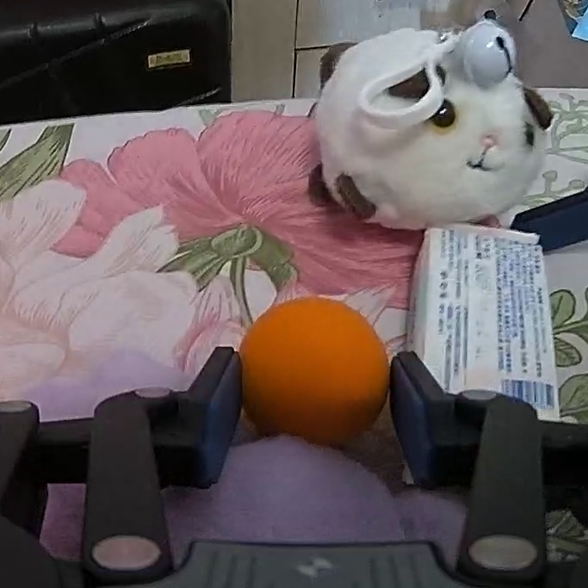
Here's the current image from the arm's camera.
To make the plush @ x=431, y=142 bump the ball @ x=313, y=369 by a sideways shove, should the shove go rightward or leftward, as the camera sees it?
Answer:
leftward
If a robot wrongly reported which side of the ball @ x=313, y=369 the tissue pack @ x=483, y=314 is on, what did it report, left or right?
Answer:
left
